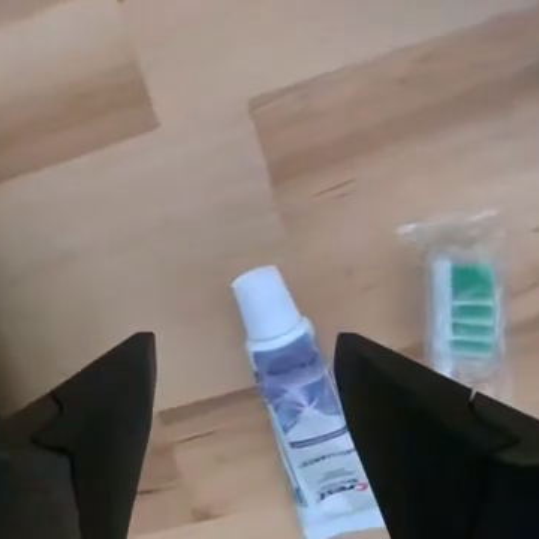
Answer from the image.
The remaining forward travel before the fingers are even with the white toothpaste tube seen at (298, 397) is 1.4 inches.
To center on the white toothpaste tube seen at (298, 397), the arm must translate right.
